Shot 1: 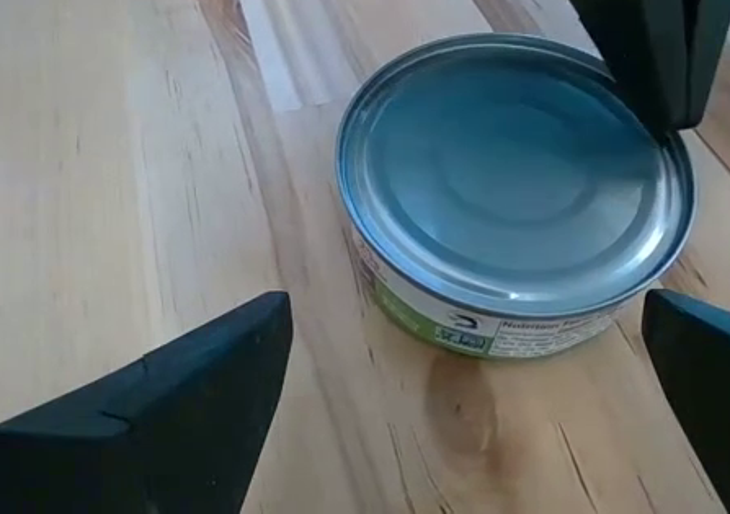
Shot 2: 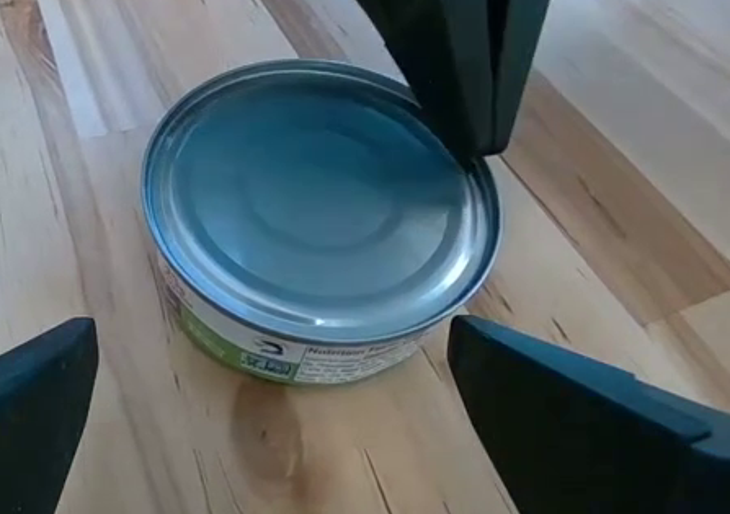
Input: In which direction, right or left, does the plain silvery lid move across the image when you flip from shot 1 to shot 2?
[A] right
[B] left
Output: [B]
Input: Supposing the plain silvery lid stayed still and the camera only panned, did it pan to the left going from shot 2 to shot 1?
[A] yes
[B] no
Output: [A]
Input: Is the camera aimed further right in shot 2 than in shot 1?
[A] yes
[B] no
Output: [A]
